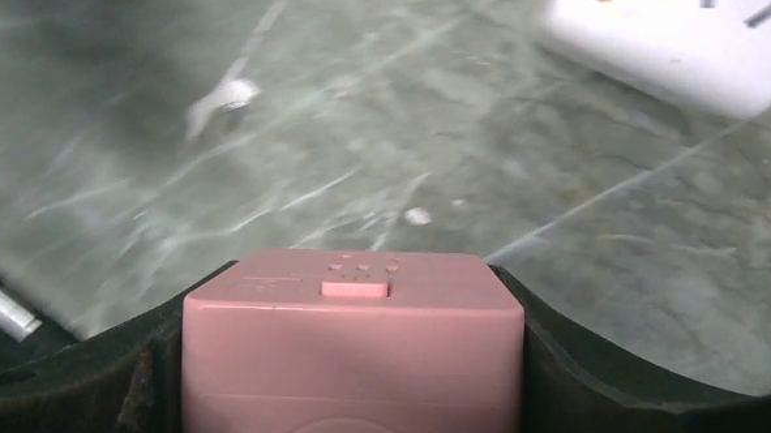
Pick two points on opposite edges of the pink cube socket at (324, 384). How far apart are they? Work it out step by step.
Real span ≈ 5.8 cm
Opposite edges: (183, 384), (519, 384)
Span in the image = 519 - 183 = 336 px
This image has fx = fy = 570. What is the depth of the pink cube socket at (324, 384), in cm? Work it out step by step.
Distance from the camera = focal length * real span / span in the image = 570 * 5.8 / 336 = 9.8 cm
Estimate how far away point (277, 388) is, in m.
0.094
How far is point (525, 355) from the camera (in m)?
0.098
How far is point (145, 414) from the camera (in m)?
0.083
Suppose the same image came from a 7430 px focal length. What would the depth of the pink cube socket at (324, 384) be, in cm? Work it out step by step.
Distance from the camera = focal length * real span / span in the image = 7430 * 5.8 / 336 = 128.3 cm
